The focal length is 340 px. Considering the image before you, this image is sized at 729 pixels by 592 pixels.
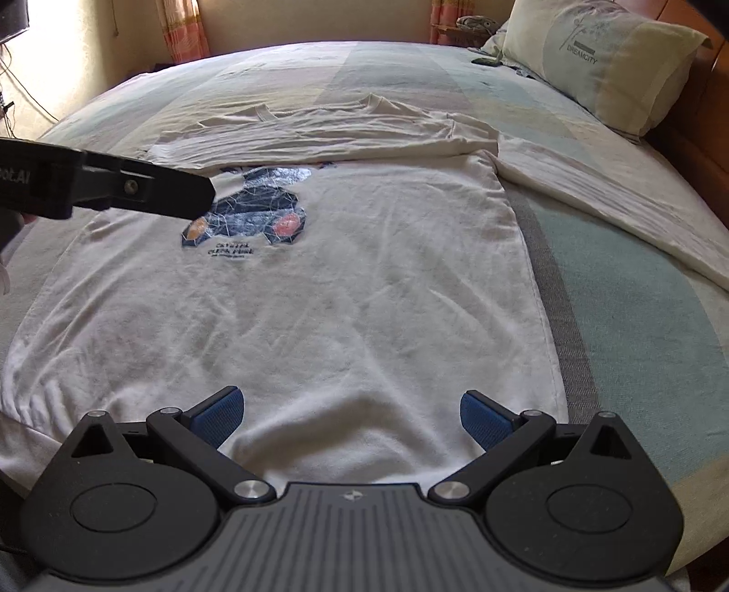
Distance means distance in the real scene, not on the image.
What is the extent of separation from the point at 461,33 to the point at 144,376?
1884mm

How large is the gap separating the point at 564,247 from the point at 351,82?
49.6 cm

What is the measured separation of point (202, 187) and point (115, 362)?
13.4 cm

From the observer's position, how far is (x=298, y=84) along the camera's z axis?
1.731ft

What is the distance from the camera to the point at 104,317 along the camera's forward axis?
19.6cm

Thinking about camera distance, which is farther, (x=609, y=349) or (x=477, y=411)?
(x=609, y=349)

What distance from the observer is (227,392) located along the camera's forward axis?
0.117 m

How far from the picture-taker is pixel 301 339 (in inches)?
7.30

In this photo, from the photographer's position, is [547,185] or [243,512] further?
[547,185]

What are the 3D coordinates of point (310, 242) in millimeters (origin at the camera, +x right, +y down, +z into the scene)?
(-29, -49, 232)

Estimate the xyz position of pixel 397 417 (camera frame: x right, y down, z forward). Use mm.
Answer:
(21, 49, 155)

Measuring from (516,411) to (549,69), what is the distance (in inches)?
35.49

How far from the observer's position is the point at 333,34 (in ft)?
5.824

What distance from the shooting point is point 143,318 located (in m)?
0.195

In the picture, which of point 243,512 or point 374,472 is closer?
point 243,512

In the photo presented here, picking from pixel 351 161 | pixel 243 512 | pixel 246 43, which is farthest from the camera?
pixel 246 43

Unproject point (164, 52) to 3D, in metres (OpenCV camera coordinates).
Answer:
(-1.465, -2.036, 1.748)

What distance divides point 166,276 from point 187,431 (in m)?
0.180

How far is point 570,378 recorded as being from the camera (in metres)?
0.165

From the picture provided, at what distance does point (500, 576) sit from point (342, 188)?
28.3cm

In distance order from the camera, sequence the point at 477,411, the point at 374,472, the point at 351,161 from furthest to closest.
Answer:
the point at 351,161 > the point at 374,472 > the point at 477,411

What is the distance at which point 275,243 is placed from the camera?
0.760ft

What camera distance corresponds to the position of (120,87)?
3.454 ft
